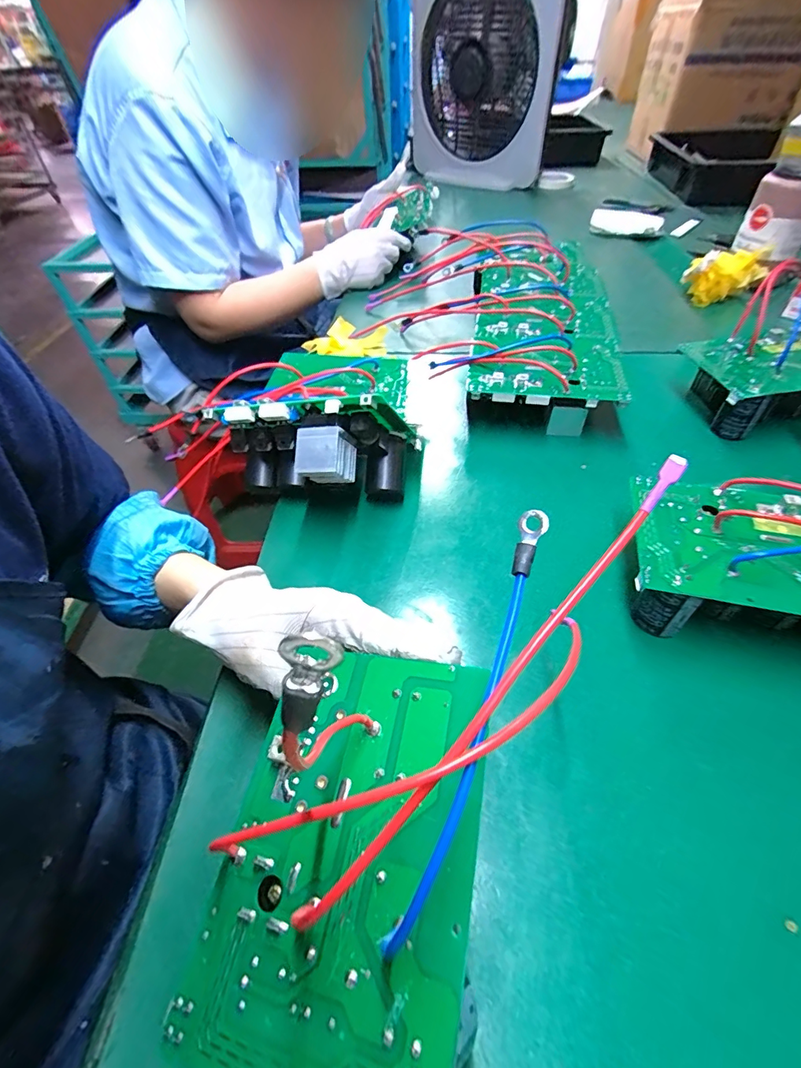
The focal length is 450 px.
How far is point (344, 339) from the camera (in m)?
0.578
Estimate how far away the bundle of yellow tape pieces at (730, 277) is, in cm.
66.9
